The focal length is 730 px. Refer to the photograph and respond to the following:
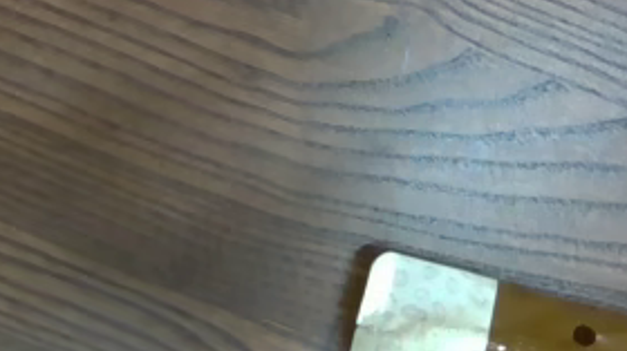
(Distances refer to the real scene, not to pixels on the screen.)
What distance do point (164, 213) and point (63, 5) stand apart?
0.083 metres

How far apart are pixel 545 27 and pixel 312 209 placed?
0.336 ft

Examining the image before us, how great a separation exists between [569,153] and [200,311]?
0.480 ft

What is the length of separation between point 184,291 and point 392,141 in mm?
95

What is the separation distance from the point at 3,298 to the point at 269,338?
0.343ft

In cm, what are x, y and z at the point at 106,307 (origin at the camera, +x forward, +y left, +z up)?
(26.9, 8.0, -5.1)

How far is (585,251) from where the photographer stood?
0.276 metres

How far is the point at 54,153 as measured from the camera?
265 millimetres

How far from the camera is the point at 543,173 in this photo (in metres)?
0.273

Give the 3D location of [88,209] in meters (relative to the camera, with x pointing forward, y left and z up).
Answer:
(0.267, 0.085, -0.013)

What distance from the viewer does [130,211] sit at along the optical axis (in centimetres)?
26.8

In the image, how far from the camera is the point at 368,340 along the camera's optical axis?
0.825 ft

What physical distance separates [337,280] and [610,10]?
13.4 centimetres

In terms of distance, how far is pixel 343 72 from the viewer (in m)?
0.268

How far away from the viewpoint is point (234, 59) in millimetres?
266

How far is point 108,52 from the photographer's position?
26.4 centimetres

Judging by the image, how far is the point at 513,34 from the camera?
10.63 inches

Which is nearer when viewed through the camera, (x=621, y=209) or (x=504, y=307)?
(x=504, y=307)

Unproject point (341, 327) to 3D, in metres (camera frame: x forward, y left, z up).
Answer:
(0.274, -0.010, -0.058)
